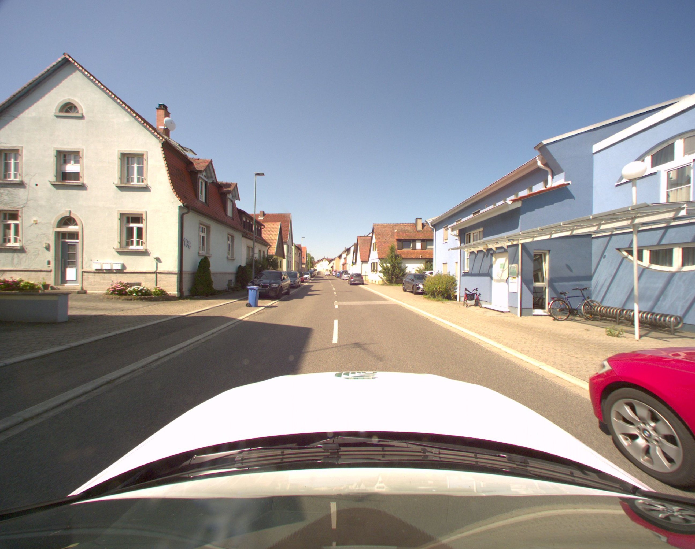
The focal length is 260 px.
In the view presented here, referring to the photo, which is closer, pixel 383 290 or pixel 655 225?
pixel 655 225

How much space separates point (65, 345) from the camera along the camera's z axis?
17.3ft

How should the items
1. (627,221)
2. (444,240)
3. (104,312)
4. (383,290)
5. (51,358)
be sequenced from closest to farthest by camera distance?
(51,358), (627,221), (104,312), (444,240), (383,290)

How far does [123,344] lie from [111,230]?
10170mm

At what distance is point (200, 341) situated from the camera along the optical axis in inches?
236

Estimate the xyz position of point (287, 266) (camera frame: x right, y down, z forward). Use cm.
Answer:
(-1112, -116, 4472)

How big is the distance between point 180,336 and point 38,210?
12927 mm

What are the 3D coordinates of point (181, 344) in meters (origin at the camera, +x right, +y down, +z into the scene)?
(-3.72, 1.52, 5.65)

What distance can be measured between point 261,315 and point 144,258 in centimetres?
720

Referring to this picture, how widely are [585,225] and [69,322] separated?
46.1 ft

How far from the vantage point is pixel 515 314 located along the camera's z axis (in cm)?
909

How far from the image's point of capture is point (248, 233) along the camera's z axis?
926 inches

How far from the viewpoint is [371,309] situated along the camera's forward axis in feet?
36.1

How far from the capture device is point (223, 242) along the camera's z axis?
17992 mm

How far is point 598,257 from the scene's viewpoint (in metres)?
8.70

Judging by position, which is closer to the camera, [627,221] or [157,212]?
[627,221]

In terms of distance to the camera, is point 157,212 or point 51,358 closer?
point 51,358

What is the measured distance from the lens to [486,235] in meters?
11.0

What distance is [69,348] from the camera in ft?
16.7

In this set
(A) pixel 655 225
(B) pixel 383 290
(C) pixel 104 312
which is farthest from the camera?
(B) pixel 383 290

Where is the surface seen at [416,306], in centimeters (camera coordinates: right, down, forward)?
(286, 147, 1165)

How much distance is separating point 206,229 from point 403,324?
13.6 meters

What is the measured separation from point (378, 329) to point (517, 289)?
5.37 metres
